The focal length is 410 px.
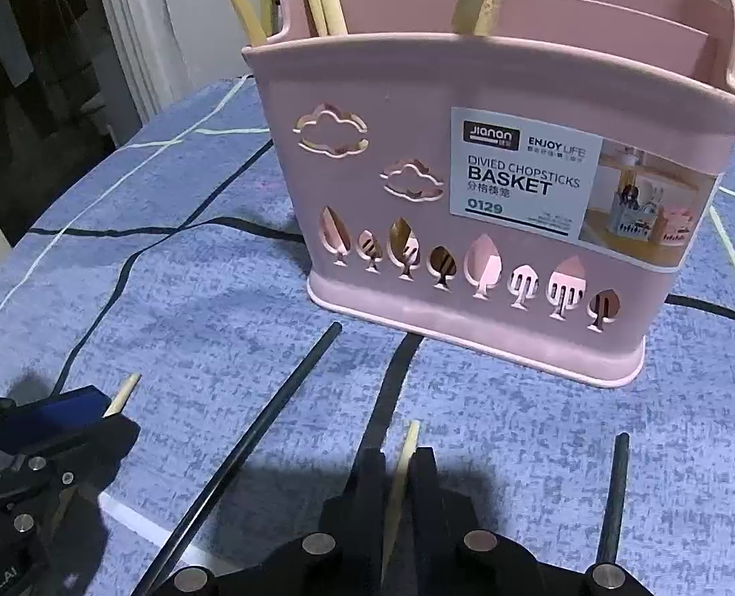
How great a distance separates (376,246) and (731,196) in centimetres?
28.3

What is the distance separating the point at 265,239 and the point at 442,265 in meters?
0.110

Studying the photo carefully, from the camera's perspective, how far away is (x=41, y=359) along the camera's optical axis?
0.181m

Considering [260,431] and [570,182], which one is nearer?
[570,182]

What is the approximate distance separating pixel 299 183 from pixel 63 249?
10.16 inches

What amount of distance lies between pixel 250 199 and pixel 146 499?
0.609 ft

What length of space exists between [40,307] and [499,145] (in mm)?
285

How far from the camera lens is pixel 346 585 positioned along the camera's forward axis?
0.205 feet

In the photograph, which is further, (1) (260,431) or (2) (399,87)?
(1) (260,431)

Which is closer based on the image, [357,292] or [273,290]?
[357,292]

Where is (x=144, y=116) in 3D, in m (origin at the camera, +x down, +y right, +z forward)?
(-0.586, -0.688, 1.059)

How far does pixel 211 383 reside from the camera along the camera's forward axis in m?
0.154

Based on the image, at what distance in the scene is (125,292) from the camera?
200 mm

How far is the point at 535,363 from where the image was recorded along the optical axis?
5.45 inches

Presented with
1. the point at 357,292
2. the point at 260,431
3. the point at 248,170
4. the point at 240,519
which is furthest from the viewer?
the point at 248,170

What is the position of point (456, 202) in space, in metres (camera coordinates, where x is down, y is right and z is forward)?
(-0.028, 0.025, 0.117)

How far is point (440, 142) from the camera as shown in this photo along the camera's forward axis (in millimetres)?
105

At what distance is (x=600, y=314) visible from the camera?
4.67 inches

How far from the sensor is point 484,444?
12.1 centimetres

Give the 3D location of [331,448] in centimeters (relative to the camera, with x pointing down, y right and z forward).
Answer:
(4.9, -1.2, 12.8)

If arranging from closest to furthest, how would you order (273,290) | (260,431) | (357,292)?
1. (260,431)
2. (357,292)
3. (273,290)

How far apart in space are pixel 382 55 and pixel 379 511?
0.110 metres

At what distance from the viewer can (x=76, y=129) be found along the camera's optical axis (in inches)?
99.97
